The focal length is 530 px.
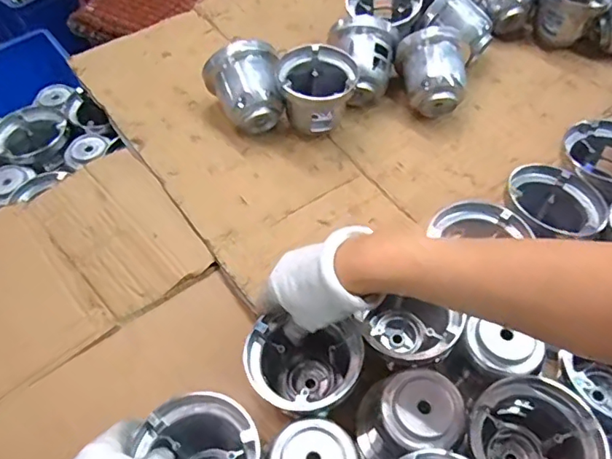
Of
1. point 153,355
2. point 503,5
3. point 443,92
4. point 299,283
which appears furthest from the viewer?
point 503,5

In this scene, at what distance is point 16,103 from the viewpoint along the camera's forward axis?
63.24 inches

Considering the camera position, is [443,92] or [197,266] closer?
[197,266]

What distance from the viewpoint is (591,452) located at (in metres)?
0.384

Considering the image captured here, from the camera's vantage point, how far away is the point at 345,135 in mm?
656

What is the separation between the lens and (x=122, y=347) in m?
0.500

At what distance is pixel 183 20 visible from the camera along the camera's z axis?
777mm

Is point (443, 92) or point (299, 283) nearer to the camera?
point (299, 283)

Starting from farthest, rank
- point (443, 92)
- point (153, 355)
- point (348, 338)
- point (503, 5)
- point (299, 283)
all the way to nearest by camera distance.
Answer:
point (503, 5), point (443, 92), point (153, 355), point (348, 338), point (299, 283)

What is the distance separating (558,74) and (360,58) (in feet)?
0.954

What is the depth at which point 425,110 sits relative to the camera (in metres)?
0.655

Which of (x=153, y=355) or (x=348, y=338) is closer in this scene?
(x=348, y=338)

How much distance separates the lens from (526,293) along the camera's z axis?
12.26 inches

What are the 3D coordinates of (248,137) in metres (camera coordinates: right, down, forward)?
(-0.071, -0.113, 0.643)

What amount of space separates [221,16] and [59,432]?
23.56 inches

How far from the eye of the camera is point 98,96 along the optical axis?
26.97 inches

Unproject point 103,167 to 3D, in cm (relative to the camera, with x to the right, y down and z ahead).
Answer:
(-23.2, -7.1, 60.3)

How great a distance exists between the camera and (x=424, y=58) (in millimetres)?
643

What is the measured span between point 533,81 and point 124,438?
2.161 feet

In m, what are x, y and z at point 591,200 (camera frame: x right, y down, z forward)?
(0.283, -0.029, 0.521)

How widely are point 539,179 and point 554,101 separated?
0.218 metres

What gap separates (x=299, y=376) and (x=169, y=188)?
0.858 feet

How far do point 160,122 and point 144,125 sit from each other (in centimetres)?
2.0
